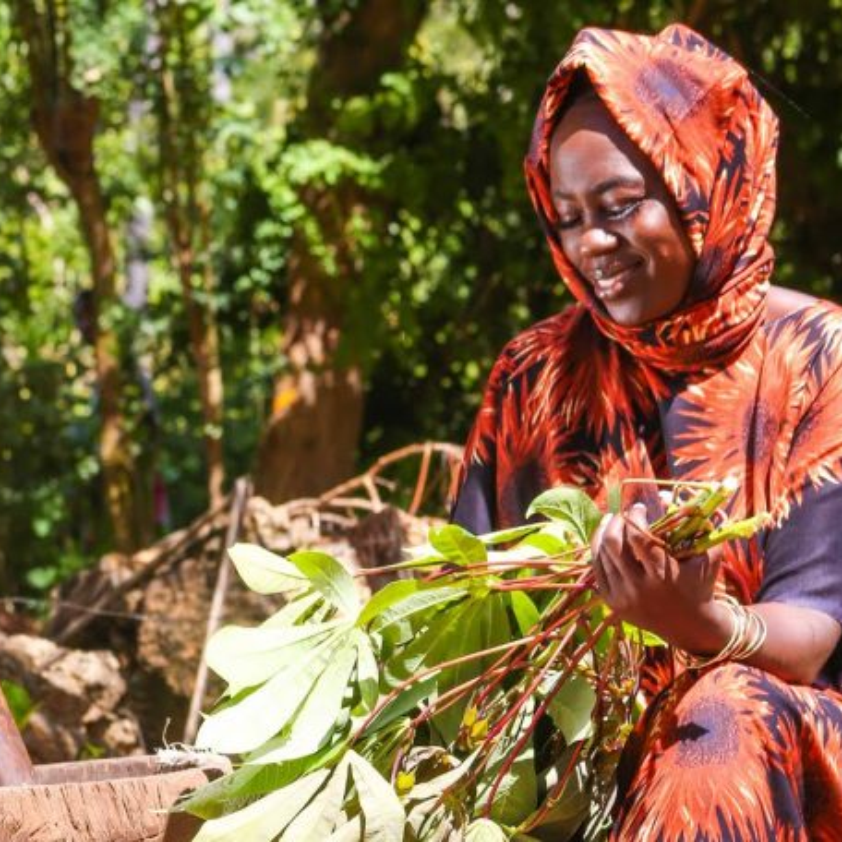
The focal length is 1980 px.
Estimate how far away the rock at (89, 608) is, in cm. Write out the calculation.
Opposite edges: (48, 615), (140, 615)
Actual size ≈ 26.8 cm
Size in pixels = 140 − 48 = 92 px
Distance = focal length × actual size / size in pixels = 1980 × 26.8 / 92 = 576.8 cm
